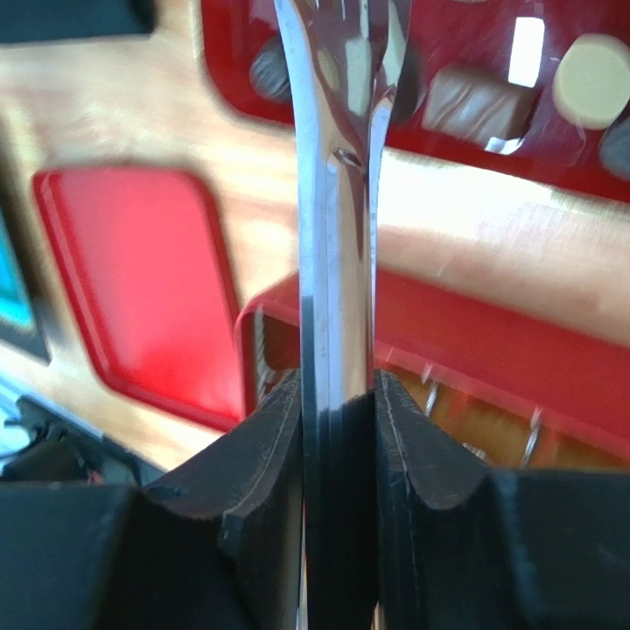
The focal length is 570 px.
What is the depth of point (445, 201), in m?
0.240
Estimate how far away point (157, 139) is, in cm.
32.7
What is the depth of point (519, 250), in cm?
23.1
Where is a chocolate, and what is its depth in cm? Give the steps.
Pixel: (476, 108)
Edge pixels: (429, 92), (527, 123)
Span in pixels = sqrt((527 - 429)^2 + (123 - 92)^2) = 103 px
Real span ≈ 3.7 cm
Distance from the camera = focal length * real span / span in pixels = 570 * 3.7 / 103 = 20.5 cm
